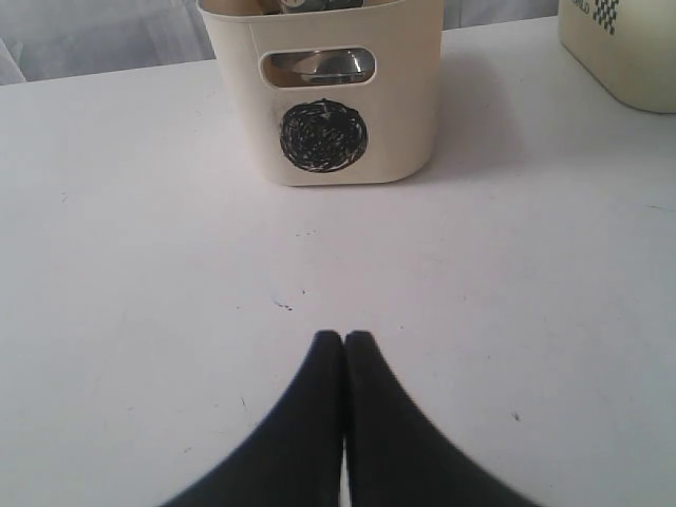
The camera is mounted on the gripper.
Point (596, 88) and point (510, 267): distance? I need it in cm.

about 27.8 centimeters

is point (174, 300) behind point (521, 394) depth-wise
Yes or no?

yes

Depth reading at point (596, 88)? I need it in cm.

about 51.2 centimeters

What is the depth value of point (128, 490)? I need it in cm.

about 24.8 centimeters

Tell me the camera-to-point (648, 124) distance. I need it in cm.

about 45.3 centimeters

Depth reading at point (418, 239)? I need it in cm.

about 36.9 centimeters

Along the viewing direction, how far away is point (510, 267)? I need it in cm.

about 33.6 centimeters

